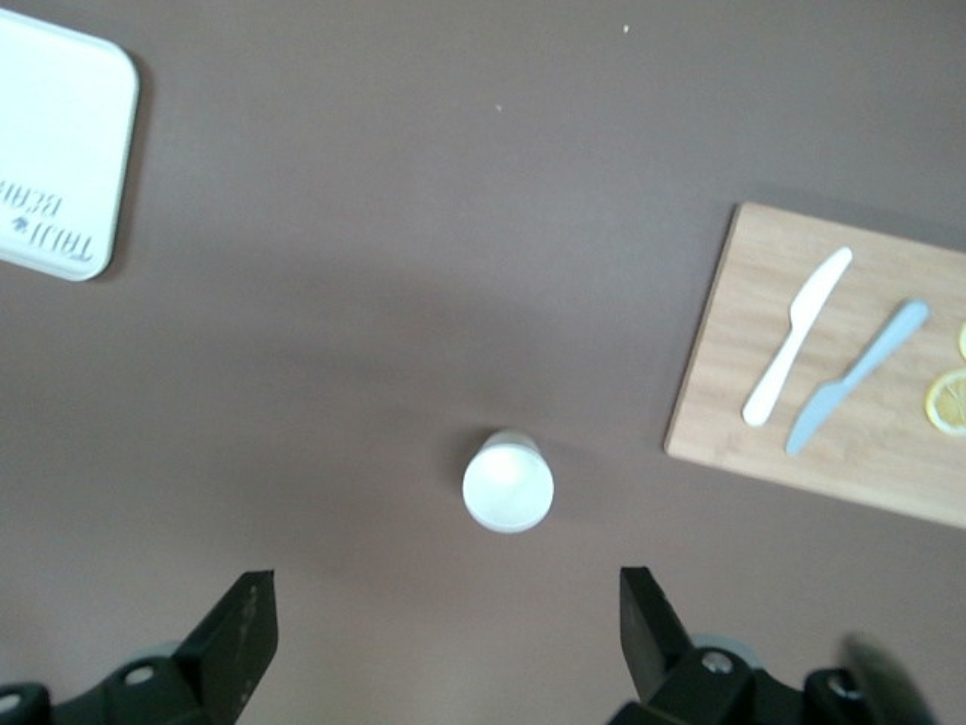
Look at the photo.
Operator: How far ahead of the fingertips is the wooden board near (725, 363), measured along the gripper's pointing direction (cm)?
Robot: 37.3 cm
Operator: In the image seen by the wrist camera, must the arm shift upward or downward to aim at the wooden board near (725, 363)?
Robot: Up
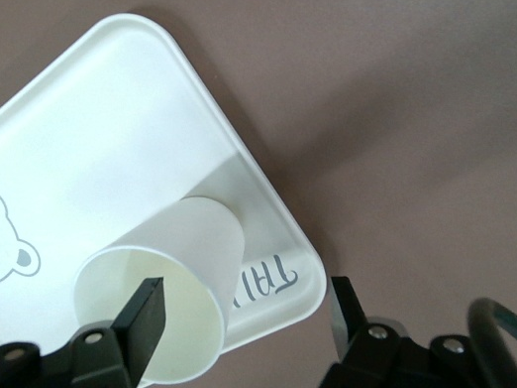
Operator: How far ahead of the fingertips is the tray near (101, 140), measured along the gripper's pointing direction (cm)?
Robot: 9.6 cm
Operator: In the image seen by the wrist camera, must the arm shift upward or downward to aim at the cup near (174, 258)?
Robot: Up
